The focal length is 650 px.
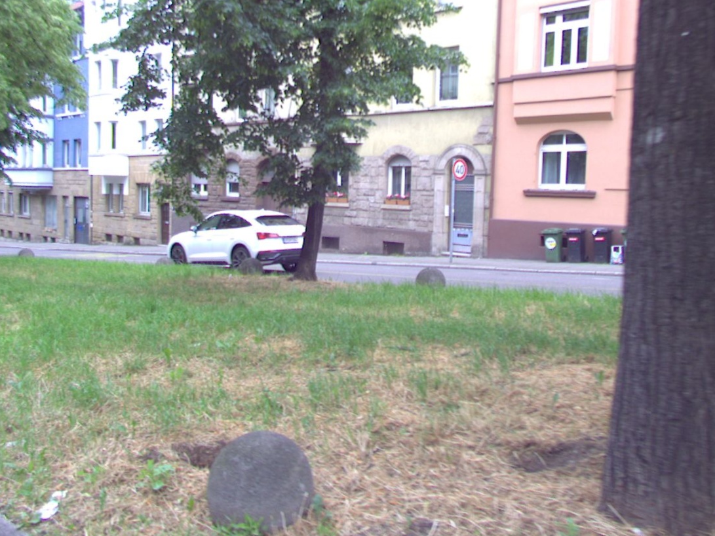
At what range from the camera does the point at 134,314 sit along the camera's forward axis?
305 inches

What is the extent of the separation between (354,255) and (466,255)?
433cm

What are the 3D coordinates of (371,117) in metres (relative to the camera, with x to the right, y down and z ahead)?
(0.19, -2.00, 8.81)

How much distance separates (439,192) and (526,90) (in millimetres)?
4259

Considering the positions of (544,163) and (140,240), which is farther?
(140,240)

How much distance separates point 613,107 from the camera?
1718 cm

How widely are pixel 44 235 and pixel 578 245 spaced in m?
35.6

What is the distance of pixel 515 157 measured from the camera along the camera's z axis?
19311mm

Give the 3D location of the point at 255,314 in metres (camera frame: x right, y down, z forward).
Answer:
(-1.11, 0.49, 7.16)

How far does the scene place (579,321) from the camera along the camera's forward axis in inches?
250

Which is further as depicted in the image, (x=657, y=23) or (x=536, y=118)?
(x=536, y=118)

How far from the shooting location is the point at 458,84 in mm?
20438

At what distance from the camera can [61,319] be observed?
7.22 meters

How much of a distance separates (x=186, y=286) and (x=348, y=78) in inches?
152

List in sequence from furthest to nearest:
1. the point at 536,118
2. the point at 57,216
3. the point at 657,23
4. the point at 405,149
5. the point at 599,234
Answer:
1. the point at 57,216
2. the point at 405,149
3. the point at 536,118
4. the point at 599,234
5. the point at 657,23

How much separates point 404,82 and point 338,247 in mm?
6462

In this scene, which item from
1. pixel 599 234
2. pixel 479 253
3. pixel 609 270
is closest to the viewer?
pixel 609 270

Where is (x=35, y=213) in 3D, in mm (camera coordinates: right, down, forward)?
(-21217, -3516, 42813)

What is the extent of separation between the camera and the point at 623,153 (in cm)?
1718

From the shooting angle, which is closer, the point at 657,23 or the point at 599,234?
the point at 657,23

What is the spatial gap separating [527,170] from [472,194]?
2.23 meters

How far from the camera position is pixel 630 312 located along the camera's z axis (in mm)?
6723

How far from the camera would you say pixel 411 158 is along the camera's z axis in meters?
21.8
